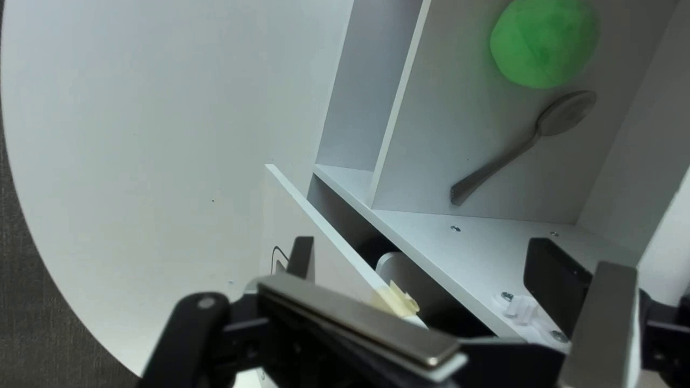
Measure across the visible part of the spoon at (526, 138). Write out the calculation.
True size ≈ 15.9 cm
Endpoints: (449, 193), (594, 92)
Apparent size = √((594 - 449)² + (193 - 92)²) = 177 px
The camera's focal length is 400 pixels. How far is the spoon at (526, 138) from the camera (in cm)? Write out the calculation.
Distance from the camera = focal length · true size / apparent size = 400 · 15.9 / 177 = 35.9 cm
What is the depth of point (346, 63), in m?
0.36
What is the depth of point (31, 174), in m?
0.35
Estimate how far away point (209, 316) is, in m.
0.10
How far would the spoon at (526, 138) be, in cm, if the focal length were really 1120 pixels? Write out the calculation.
Distance from the camera = focal length · true size / apparent size = 1120 · 15.9 / 177 = 100.6 cm
